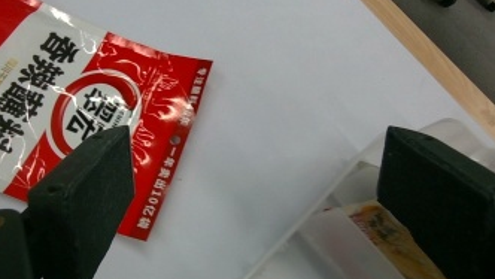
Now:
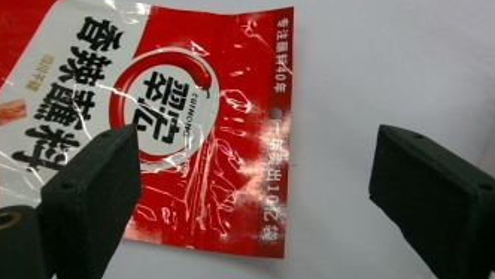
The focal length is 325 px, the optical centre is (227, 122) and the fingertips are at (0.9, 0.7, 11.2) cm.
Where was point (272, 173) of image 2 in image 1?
[159, 183]
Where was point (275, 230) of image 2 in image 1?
[147, 222]
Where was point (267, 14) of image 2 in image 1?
[193, 61]
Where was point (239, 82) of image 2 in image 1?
[156, 110]
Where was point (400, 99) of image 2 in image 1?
[275, 146]
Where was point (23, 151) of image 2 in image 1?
out of view
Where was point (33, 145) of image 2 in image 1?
out of view
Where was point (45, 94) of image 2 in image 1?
[4, 90]
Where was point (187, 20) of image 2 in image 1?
[131, 50]
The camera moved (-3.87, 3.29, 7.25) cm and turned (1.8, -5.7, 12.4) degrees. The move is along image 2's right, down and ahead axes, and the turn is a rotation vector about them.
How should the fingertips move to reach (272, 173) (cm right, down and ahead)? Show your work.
Same point in image 1: (159, 183)
Lens distortion: small
Corrected for the turn = (159, 183) rotated by (-1.8, 5.7, -12.4) degrees = (207, 202)
Disparity in x = 207 - 272 = -65 px
Pixels from centre = 207 - 227 = -20 px
Depth = (focal length · move right - pixels from centre · move ahead) / disparity = (325 · (-3.87) - (-20) · 7.25) / (-65) = (-1257.75 - (-145)) / (-65) = -1112.75 / (-65) = 17.1 cm
Right of the camera = (x - centre x) · depth / focal length = (272 - 227) · 17.1 / 325 = 2.4 cm
Down from the camera = (y - centre y) · depth / focal length = (173 - 122) · 17.1 / 325 = 2.7 cm
From the fingertips = (right, down, depth) - fingertips = (2.4, 2.7, 17.1) - (0.9, 0.7, 11.2) = (1.5, 2.0, 5.9) cm
If I closed now, would that point be between the fingertips? no
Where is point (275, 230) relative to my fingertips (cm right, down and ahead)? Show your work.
Same point in image 1: (147, 222)
Lens distortion: small
Corrected for the turn = (147, 222) rotated by (-1.8, 5.7, -12.4) degrees = (204, 243)
Disparity in x = 204 - 275 = -71 px
Pixels from centre = 204 - 227 = -23 px
Depth = (focal length · move right - pixels from centre · move ahead) / disparity = (325 · (-3.87) - (-23) · 7.25) / (-71) = (-1257.75 - (-166.75)) / (-71) = -1091 / (-71) = 15.4 cm
Right of the camera = (x - centre x) · depth / focal length = (275 - 227) · 15.4 / 325 = 2.3 cm
Down from the camera = (y - centre y) · depth / focal length = (230 - 122) · 15.4 / 325 = 5.1 cm
From the fingertips = (right, down, depth) - fingertips = (2.3, 5.1, 15.4) - (0.9, 0.7, 11.2) = (1.4, 4.4, 4.2) cm
If I closed now, would that point be between the fingertips? no
